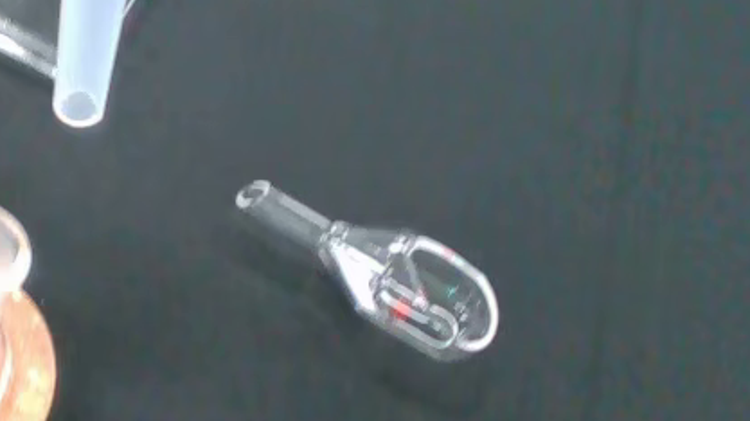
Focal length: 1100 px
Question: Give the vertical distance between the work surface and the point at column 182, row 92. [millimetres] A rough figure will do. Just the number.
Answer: 0

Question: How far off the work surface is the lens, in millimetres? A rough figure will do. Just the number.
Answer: 330

